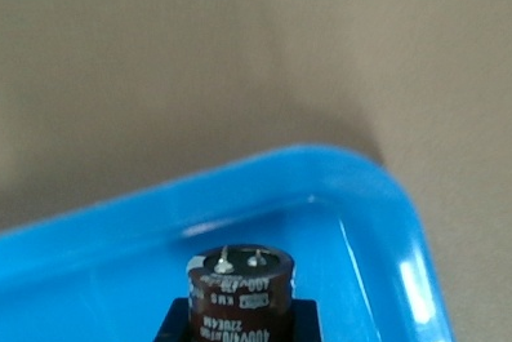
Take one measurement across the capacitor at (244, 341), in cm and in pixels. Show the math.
Actual size: about 2.8 cm
Endpoints: (192, 341), (293, 341)
Apparent size = 293 - 192 = 101 px
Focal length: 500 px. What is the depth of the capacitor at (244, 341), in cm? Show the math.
Distance from the camera = focal length * actual size / apparent size = 500 * 2.8 / 101 = 13.9 cm
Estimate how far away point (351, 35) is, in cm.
18.2
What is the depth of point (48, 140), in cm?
19.8
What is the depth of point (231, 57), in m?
0.19
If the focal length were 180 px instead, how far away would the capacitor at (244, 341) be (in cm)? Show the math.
Distance from the camera = focal length * actual size / apparent size = 180 * 2.8 / 101 = 5.0 cm
